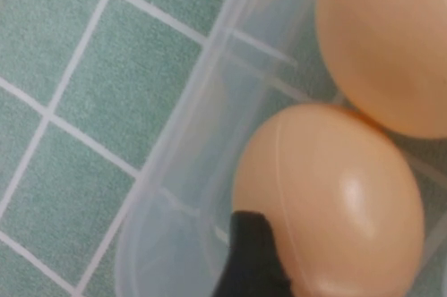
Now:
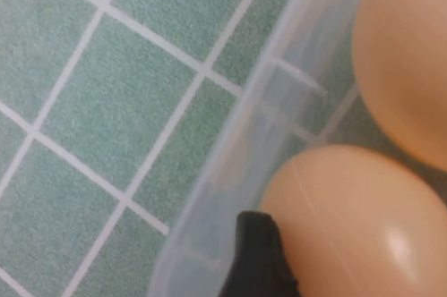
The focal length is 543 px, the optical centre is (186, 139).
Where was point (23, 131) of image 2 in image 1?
[39, 115]
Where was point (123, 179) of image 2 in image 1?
[138, 157]
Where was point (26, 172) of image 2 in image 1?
[43, 154]
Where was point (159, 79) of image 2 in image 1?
[169, 57]
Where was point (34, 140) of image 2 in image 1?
[49, 122]
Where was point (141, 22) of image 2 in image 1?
[149, 1]
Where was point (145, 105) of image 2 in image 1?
[156, 83]
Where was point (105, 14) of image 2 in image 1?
out of view
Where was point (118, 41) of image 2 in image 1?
[127, 21]
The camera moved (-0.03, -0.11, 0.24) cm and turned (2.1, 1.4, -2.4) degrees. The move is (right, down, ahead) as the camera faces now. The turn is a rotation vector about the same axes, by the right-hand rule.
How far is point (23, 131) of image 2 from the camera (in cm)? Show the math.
In image 1: (39, 115)
Lens distortion: small
Without the rotation = (39, 115) rotated by (-2.1, -1.4, 2.4) degrees = (26, 128)
Parallax in x = 26 - 23 = 3 px, too small to triangulate
Depth ≈ 17.6 cm
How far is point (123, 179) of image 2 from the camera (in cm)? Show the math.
In image 1: (138, 157)
Lens distortion: small
Without the rotation = (138, 157) rotated by (-2.1, -1.4, 2.4) degrees = (123, 175)
Parallax in y = 175 - 179 = -4 px, too small to triangulate
Depth ≈ 16.5 cm
